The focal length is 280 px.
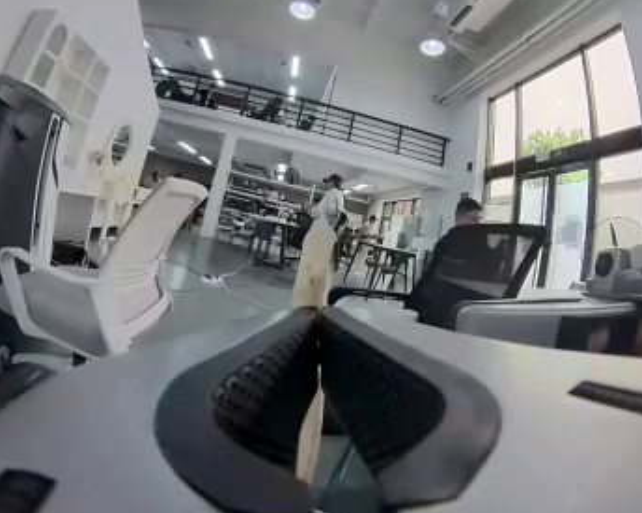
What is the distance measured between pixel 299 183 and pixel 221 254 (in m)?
2.743

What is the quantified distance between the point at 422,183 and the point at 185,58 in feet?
23.481

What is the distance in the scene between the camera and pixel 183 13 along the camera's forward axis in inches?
181.87

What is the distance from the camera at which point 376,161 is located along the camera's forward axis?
19.966 ft

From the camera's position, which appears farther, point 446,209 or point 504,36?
point 446,209

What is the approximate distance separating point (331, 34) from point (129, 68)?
493.1 cm

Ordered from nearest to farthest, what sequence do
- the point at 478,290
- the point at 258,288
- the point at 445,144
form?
the point at 478,290 → the point at 258,288 → the point at 445,144

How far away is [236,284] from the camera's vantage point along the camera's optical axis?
3.191 m

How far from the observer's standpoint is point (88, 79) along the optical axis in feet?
5.806

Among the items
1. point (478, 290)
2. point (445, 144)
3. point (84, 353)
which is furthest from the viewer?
point (445, 144)

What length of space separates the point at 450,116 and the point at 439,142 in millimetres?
819

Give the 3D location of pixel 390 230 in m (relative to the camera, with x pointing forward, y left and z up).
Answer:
(6.825, -1.707, 0.597)

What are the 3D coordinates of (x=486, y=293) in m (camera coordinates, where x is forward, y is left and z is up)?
(0.788, -0.480, -0.130)

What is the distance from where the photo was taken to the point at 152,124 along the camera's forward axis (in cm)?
361.0

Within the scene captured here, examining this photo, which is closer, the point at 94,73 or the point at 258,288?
the point at 94,73

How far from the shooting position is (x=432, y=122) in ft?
20.316

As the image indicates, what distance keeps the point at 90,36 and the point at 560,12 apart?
6349 mm

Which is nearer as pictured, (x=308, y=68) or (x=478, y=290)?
(x=478, y=290)

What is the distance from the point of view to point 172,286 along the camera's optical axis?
2556 millimetres

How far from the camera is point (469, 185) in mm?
5634

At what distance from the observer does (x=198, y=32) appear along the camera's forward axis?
4.836 m

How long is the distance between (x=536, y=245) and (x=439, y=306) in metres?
0.381

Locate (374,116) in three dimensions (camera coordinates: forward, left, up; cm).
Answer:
(597.6, -128.3, 323.6)
